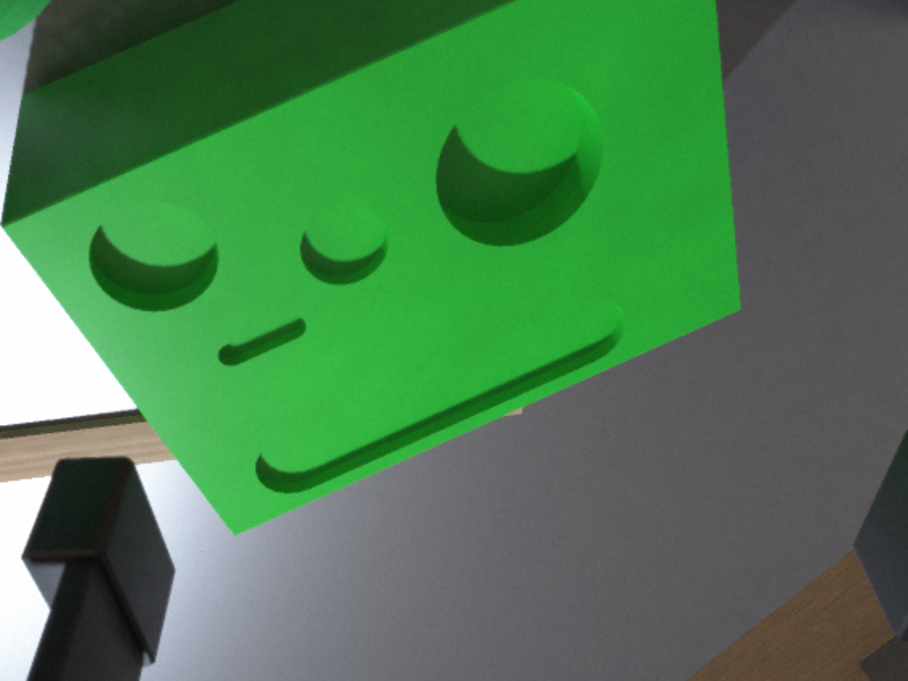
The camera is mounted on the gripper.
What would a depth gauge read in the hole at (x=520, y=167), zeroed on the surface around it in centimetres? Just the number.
1.3

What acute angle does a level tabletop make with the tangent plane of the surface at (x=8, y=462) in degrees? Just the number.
0

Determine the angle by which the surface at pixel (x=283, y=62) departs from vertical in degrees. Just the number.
0

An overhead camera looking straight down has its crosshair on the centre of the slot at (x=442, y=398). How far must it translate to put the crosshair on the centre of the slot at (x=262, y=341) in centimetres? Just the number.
5.4

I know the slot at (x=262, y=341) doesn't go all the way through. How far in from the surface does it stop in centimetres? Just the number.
0.4

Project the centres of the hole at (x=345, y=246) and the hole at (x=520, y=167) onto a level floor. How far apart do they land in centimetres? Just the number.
4.4

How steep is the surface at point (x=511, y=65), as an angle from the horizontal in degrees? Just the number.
0

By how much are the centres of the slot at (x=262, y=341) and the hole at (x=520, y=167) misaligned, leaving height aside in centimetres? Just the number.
7.4

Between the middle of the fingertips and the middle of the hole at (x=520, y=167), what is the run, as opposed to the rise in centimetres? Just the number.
4.0

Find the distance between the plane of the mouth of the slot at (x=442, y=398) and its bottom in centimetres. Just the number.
0.4

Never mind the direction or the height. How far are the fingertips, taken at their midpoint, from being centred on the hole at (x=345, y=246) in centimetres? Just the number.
1.5

